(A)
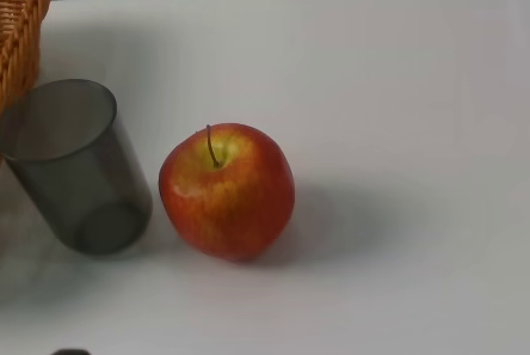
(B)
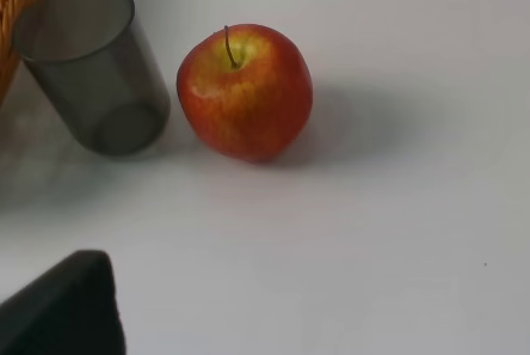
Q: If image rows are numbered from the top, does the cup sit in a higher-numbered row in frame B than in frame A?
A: no
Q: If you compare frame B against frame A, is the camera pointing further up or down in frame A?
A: up
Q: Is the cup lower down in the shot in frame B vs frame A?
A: no
